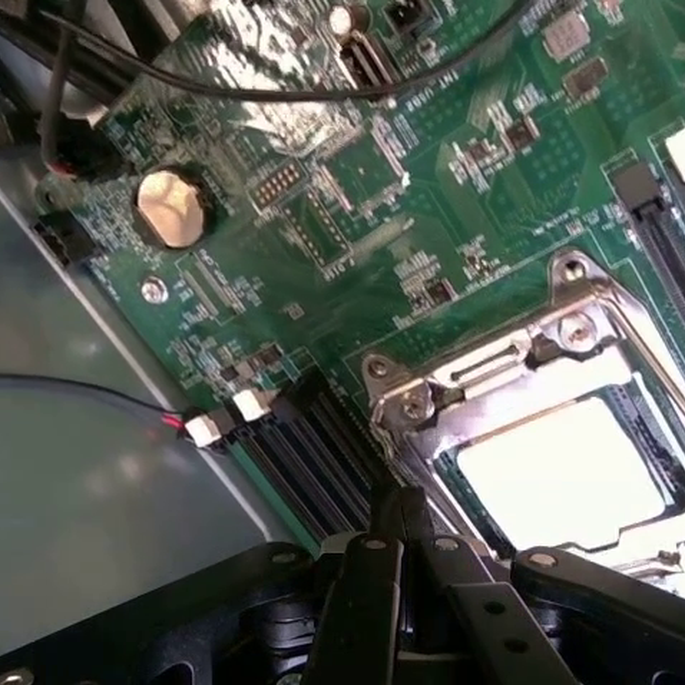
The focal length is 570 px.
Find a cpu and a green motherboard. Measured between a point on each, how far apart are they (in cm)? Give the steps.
Cpu: pixel (558, 470), depth ≈ 14.6 cm
Green motherboard: pixel (327, 187), depth ≈ 14.0 cm
Difference across the image ≈ 9.3 cm
Depth difference = 14.6 - 14.0 = 0.6 cm
Distance = √(difference across the image² + depth difference²) = √(9.3² + 0.6²) = 9.3 cm
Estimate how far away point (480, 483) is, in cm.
15.4
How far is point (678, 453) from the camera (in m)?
0.14
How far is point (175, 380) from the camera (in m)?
0.18
